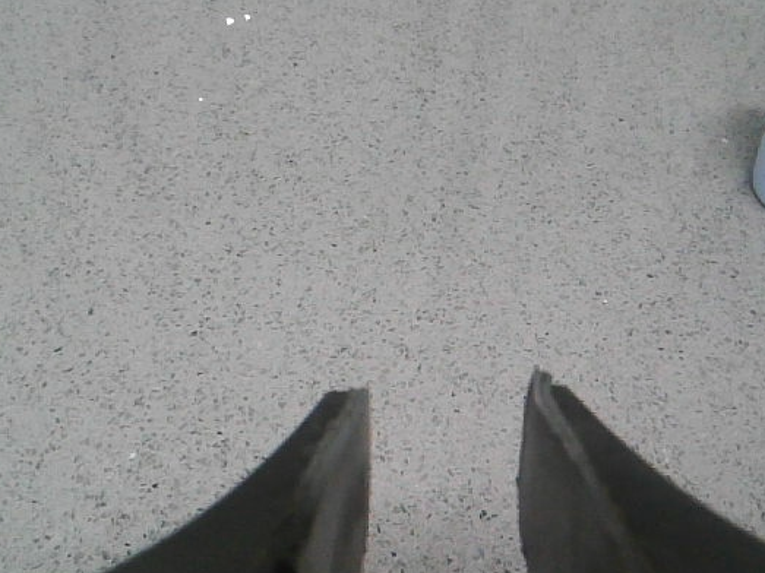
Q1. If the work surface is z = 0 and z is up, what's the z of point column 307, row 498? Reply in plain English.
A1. Point column 307, row 498 is 21.2 cm above the work surface.

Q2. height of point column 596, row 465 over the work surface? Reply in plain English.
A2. Measured up from the work surface, point column 596, row 465 is at 21.1 cm.

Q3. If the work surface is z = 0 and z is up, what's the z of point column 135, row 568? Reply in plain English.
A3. Relative to the work surface, the height of point column 135, row 568 is 22.1 cm.

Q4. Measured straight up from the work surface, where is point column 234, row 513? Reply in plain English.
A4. Point column 234, row 513 is 21.4 cm above the work surface.

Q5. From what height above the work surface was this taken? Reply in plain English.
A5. The lens's height over the work surface is 29.4 cm.

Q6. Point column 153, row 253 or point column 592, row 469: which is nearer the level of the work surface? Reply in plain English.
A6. The one that's lower is point column 153, row 253.

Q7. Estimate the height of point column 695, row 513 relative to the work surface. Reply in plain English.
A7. Point column 695, row 513 is 21.9 cm above the work surface.

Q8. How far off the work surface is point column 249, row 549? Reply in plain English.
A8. Measured up from the work surface, point column 249, row 549 is at 22.0 cm.

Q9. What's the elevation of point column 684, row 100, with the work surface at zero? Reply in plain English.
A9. Measured up from the work surface, point column 684, row 100 is at 0.0 cm.

